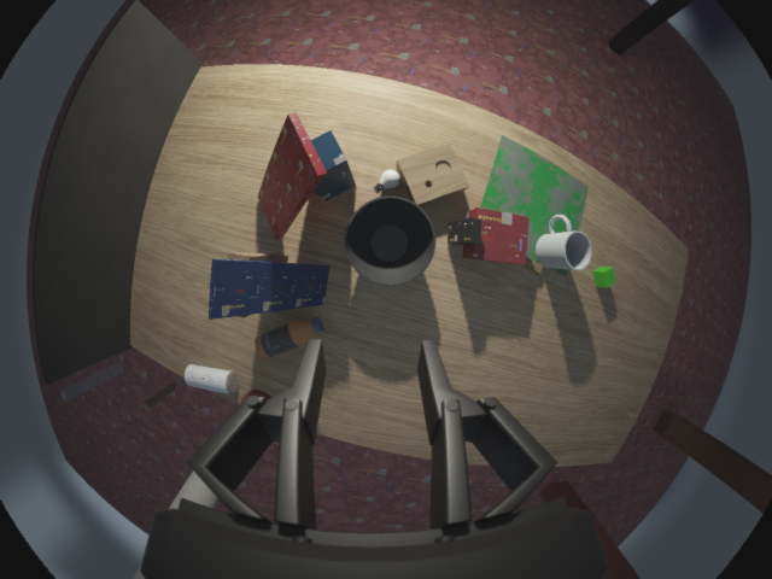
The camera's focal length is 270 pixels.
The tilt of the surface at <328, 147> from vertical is 90°.
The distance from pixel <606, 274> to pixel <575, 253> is 0.127 m.
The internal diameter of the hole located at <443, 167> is 0.031 m.
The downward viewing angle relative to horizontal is 83°.
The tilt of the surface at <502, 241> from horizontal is 0°.
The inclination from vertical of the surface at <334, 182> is 0°.
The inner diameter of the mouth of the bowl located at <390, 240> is 0.143 m.
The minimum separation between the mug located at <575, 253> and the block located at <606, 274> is 0.112 m.
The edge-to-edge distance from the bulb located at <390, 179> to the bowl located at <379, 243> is 0.039 m.
